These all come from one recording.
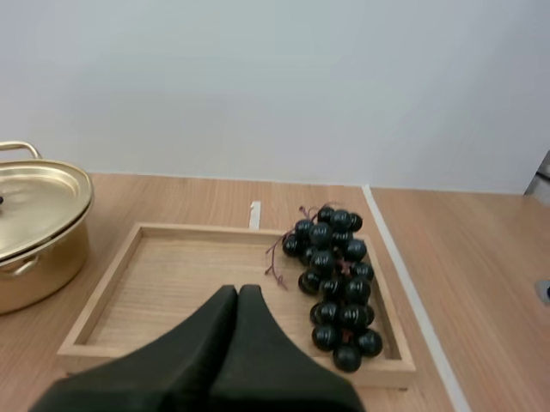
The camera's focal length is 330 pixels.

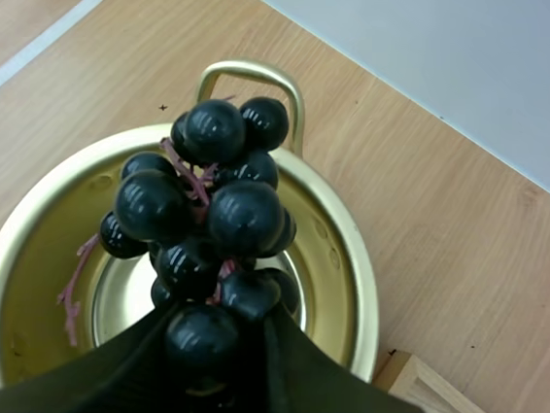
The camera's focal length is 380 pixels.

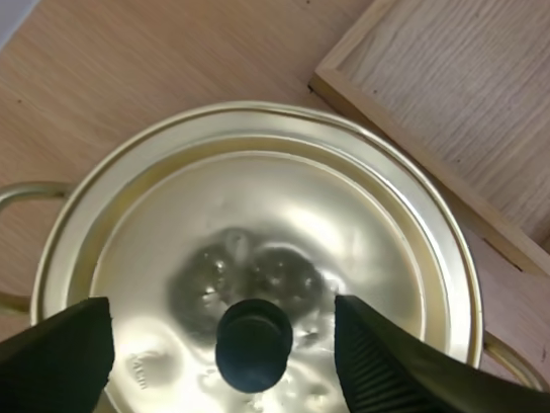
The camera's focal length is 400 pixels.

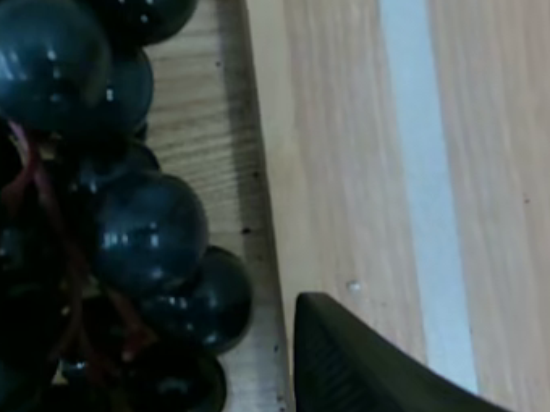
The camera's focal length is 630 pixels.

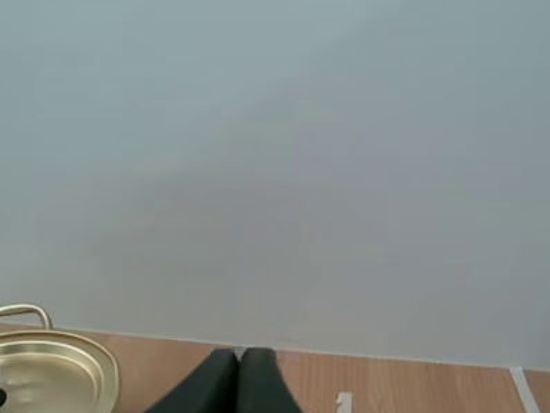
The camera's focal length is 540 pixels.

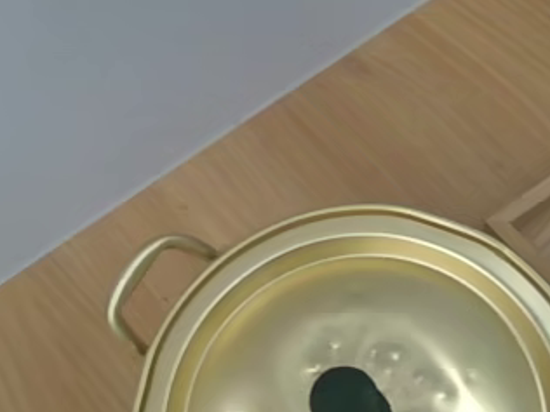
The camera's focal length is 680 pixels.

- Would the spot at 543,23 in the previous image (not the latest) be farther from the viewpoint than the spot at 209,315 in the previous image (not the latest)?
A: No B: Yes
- A
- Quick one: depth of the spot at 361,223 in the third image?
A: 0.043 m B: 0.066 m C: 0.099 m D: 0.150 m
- D
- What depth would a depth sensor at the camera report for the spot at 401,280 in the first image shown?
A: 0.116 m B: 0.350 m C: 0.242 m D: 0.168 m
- B
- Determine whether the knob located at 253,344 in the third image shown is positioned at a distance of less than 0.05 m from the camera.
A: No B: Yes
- A
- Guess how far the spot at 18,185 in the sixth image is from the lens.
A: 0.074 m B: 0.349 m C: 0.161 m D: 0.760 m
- B
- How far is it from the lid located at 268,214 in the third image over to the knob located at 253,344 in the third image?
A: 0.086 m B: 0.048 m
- B
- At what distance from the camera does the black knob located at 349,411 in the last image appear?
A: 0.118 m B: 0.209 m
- B
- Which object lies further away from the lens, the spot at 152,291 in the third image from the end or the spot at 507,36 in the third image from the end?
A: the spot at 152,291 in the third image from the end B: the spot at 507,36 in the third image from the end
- B
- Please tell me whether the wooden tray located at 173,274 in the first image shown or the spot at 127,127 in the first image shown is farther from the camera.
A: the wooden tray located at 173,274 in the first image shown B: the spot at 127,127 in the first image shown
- B
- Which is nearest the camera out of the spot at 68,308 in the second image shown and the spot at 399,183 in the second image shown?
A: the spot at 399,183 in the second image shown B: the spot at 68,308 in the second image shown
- B
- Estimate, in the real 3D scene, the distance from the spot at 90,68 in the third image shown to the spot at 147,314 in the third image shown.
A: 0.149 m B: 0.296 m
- A
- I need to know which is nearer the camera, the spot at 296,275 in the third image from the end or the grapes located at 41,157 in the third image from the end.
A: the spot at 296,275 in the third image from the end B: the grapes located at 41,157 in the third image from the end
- B
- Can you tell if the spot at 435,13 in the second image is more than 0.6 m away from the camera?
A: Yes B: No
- B
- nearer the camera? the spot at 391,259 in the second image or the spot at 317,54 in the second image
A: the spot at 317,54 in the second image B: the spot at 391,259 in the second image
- B
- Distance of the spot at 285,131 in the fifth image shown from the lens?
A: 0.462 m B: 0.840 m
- A
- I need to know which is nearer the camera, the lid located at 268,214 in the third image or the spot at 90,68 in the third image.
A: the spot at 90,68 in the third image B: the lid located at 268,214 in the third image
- B
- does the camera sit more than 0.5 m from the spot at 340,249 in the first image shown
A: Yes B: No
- B
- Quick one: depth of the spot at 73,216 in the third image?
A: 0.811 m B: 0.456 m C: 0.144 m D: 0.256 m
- C
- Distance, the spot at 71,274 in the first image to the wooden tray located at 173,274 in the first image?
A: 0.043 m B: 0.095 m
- B
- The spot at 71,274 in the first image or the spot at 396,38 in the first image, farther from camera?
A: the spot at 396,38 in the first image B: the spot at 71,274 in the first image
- A
